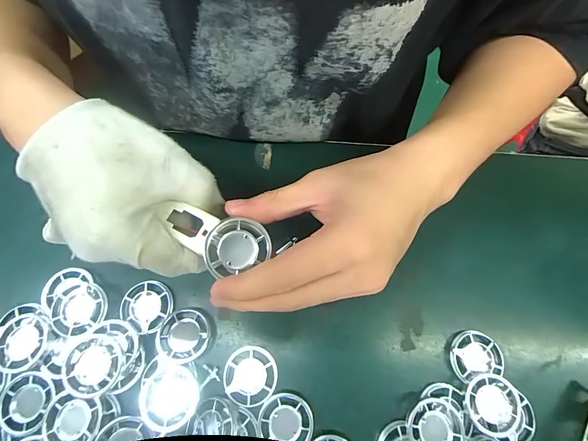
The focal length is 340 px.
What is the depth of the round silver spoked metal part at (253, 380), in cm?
24.9
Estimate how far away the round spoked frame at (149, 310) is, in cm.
26.2
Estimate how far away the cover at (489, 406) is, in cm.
24.5
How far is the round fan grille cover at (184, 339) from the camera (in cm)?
25.6
